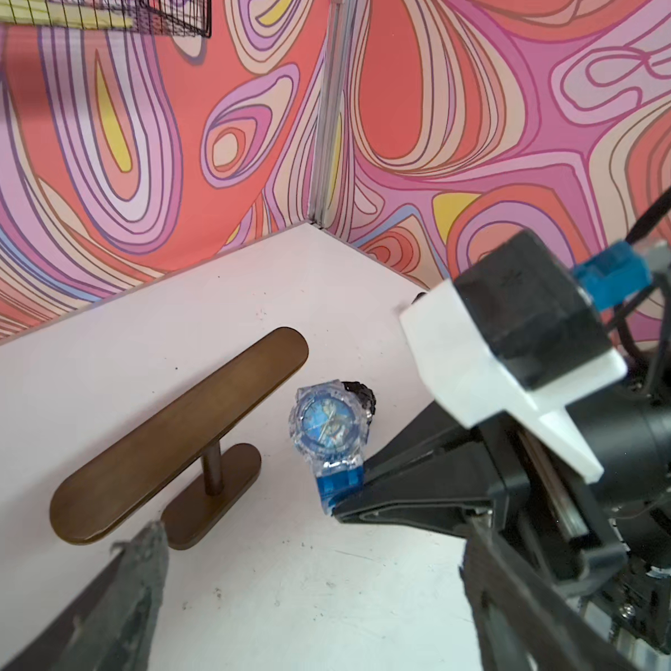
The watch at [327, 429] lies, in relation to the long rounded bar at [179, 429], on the right side of it in the image.
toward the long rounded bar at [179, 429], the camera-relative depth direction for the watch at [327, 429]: farther
